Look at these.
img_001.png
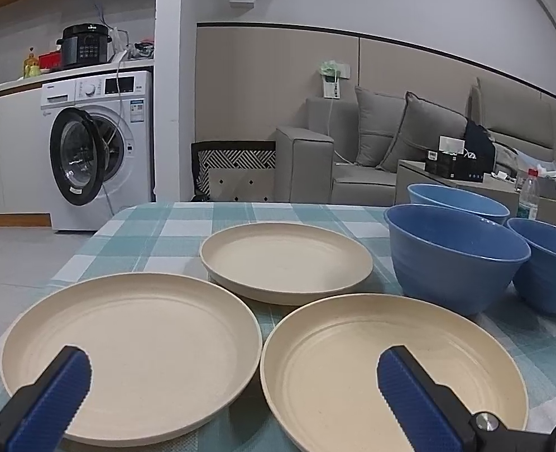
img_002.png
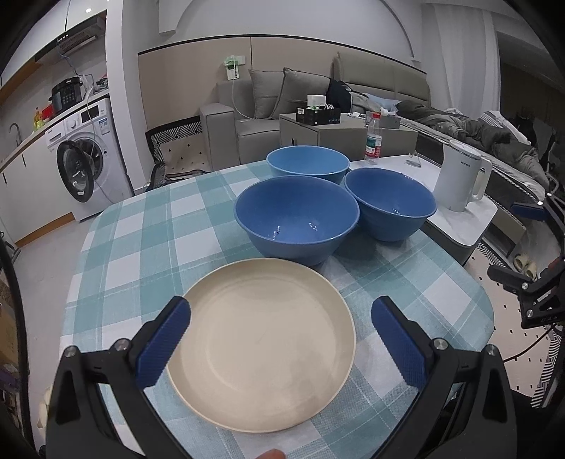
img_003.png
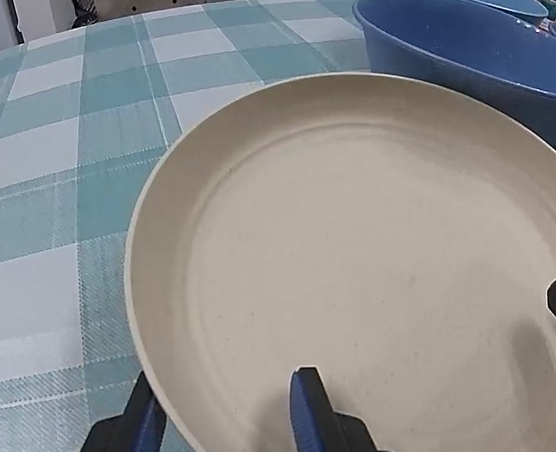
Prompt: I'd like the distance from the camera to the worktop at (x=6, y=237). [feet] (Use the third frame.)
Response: about 0.7 ft

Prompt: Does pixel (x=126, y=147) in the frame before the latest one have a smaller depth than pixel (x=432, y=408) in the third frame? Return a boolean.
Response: false

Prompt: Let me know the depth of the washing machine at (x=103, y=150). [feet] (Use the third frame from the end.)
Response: about 4.2 ft

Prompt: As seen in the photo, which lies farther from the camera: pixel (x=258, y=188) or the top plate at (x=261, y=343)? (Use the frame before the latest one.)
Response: pixel (x=258, y=188)

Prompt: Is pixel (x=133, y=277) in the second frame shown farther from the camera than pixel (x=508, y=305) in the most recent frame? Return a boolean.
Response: true

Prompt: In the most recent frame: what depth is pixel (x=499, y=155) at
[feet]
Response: about 0.6 ft

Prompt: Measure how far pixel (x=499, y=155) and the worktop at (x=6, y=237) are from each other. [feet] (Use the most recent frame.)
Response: about 0.9 ft

